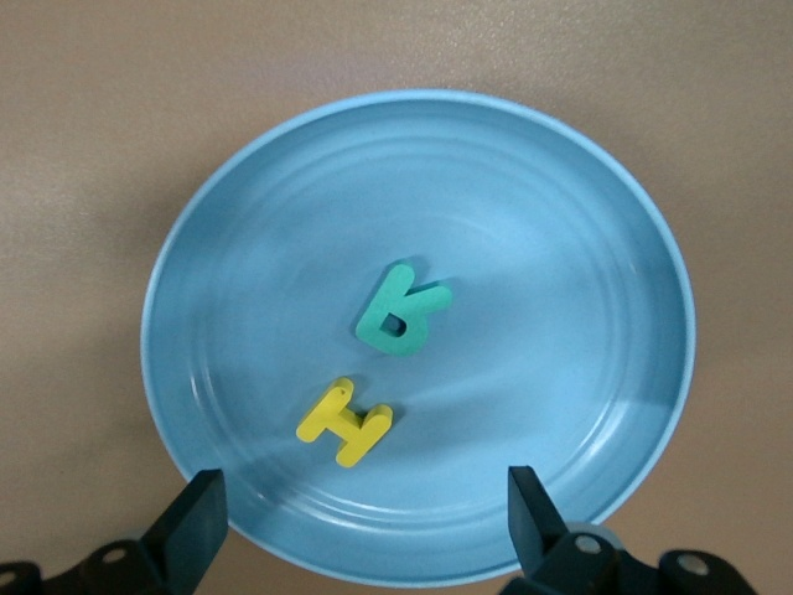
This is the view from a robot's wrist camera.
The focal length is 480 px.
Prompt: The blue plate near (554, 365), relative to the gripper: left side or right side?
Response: Right.

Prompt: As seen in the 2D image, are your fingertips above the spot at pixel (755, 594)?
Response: Yes.

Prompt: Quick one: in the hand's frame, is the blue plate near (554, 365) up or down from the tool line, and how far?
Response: Up 0.030 meters.

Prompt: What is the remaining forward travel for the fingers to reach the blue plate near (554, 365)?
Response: ~0.031 meters.

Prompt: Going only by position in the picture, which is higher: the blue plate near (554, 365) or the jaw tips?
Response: The blue plate near (554, 365).

